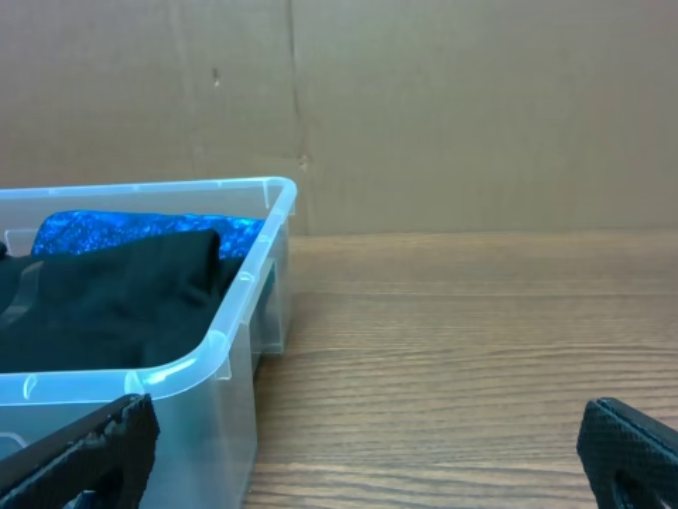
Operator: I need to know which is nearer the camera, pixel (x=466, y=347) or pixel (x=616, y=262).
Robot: pixel (x=466, y=347)
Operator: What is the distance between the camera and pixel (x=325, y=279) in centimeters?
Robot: roughly 53.2 cm
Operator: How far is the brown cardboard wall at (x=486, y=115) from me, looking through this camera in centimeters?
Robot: roughly 56.3 cm
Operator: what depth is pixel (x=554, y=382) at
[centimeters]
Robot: roughly 35.2 cm
